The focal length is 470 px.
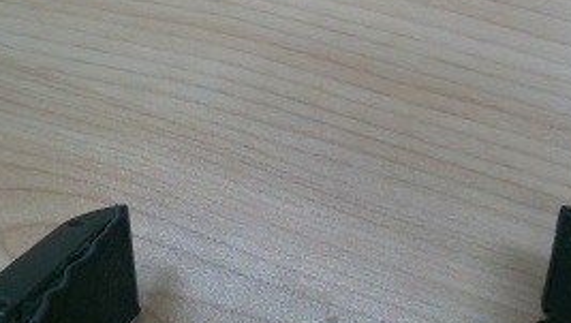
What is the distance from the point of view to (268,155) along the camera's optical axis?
0.117m

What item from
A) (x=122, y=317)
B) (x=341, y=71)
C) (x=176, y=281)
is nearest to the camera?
(x=122, y=317)

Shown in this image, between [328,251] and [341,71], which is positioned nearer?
[328,251]

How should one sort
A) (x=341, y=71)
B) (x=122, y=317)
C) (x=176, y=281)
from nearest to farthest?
1. (x=122, y=317)
2. (x=176, y=281)
3. (x=341, y=71)

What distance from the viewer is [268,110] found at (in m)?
0.124

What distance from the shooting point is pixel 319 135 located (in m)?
0.119

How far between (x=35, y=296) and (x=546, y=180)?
10.8 centimetres

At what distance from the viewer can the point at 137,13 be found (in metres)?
0.145

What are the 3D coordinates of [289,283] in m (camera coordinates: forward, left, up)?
(0.101, -0.001, -0.027)

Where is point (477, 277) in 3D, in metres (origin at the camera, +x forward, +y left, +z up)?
(0.099, -0.042, -0.025)

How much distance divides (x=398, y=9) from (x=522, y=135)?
0.053m

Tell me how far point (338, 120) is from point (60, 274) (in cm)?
7.8

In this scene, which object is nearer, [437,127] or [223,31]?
[437,127]

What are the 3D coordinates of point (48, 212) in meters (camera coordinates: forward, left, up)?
(0.112, 0.057, -0.012)

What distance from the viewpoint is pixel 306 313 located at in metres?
0.097

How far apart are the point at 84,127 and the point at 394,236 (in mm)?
85

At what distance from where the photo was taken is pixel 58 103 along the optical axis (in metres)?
0.129

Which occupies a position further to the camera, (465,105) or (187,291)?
(465,105)

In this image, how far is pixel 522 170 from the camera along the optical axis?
0.364 feet

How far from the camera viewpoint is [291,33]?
0.138 metres

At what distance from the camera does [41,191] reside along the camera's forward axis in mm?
116

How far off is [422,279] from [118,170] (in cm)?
7.7

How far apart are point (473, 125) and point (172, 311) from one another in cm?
8.6
